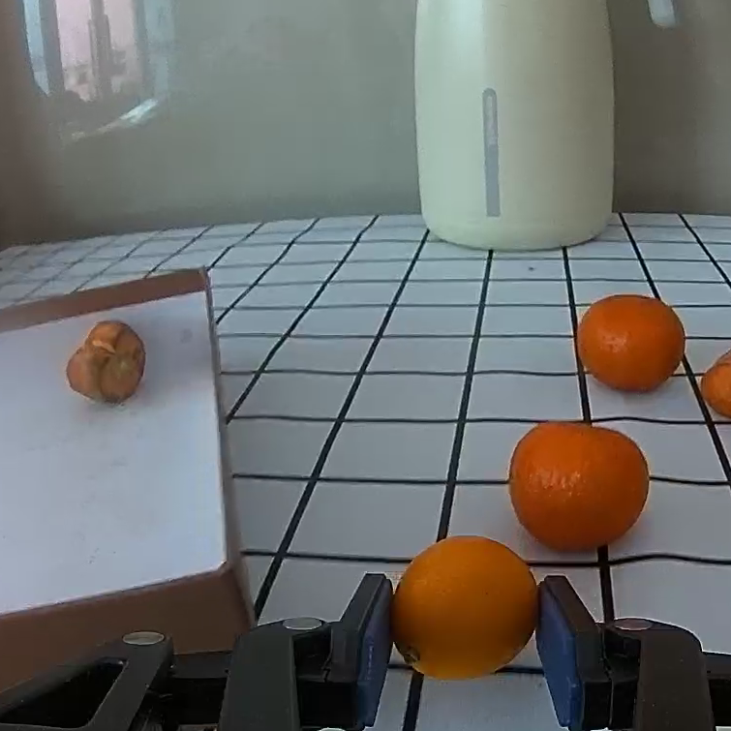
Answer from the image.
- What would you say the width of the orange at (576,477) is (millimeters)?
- 38mm
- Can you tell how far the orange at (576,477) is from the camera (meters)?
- 0.187m
